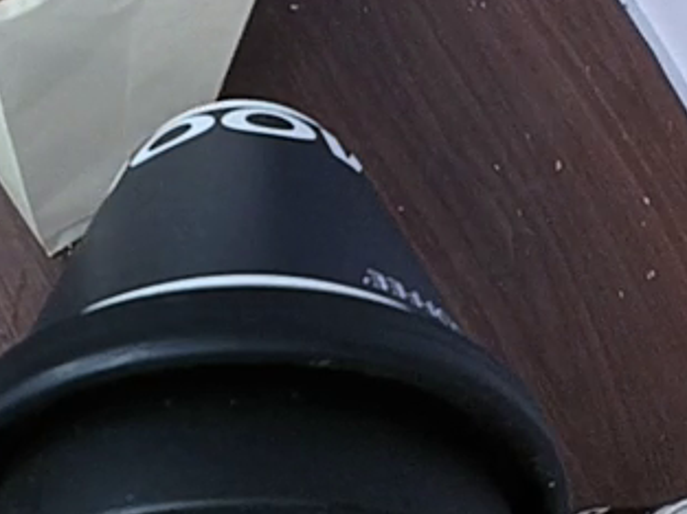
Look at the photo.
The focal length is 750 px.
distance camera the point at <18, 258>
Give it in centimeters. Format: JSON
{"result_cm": 41}
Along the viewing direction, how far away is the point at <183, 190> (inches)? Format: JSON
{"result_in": 5}
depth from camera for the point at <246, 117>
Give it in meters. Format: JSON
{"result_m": 0.15}
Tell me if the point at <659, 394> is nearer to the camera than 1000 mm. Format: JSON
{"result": true}
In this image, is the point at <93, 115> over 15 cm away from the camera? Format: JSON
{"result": true}
